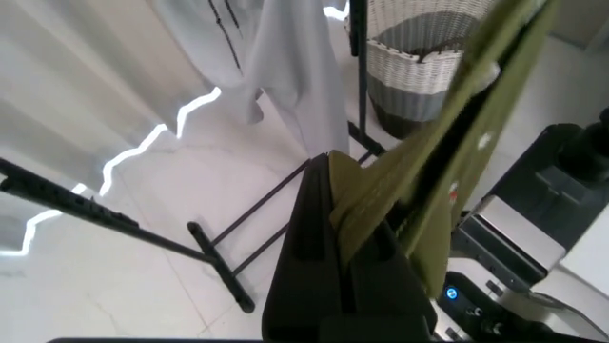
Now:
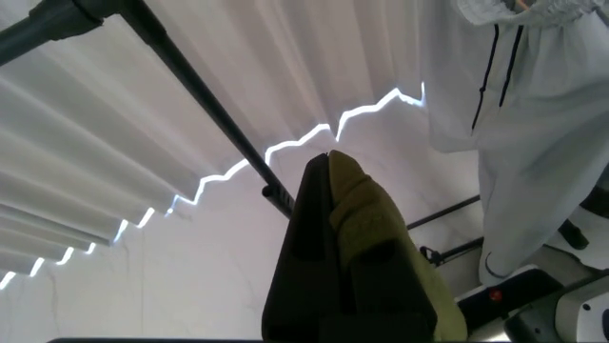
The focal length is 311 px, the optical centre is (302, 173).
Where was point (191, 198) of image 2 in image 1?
[18, 248]
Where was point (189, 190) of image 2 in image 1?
[14, 238]
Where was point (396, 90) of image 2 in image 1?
hidden
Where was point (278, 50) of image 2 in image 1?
[66, 49]
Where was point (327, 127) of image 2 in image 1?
[165, 126]
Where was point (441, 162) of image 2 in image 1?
[281, 132]
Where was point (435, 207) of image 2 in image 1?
[284, 174]
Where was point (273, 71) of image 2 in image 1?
[72, 75]
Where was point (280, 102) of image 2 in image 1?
[97, 109]
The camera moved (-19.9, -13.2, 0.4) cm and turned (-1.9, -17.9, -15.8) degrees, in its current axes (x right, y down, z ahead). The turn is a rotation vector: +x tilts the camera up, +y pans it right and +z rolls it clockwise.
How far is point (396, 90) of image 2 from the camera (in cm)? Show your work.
Same point in image 1: hidden, so can't triangulate
Depth ≈ 148.1 cm
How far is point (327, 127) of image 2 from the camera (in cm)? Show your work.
Same point in image 1: (165, 126)
Lens distortion: small
With the camera's turn undone = (165, 126) rotated by (1.9, 17.9, 15.8) degrees = (286, 99)
Parallax in x = 286 − 327 = -41 px
Pixels from centre = 286 − 302 = -16 px
Depth = (focal length × move right − pixels from centre × move ahead) ÷ parallax = (311 × (-19.9) − (-16) × 0.4) ÷ (-41) = (-6188.9 − (-6.4)) ÷ (-41) = -6182.5 ÷ (-41) = 150.8 cm
